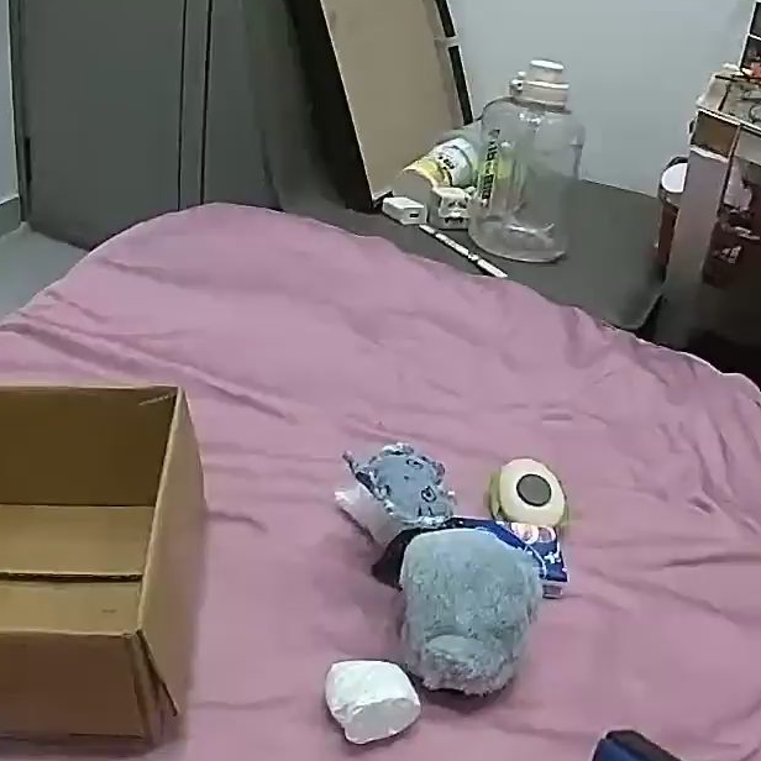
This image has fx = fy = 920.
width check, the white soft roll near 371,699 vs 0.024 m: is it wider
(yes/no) yes
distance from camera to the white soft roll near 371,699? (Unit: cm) about 45.9 cm
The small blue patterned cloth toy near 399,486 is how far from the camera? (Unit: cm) about 53.7 cm
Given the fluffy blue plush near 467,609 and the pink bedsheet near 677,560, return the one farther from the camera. the pink bedsheet
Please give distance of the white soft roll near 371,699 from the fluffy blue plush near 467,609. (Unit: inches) about 2.7 in
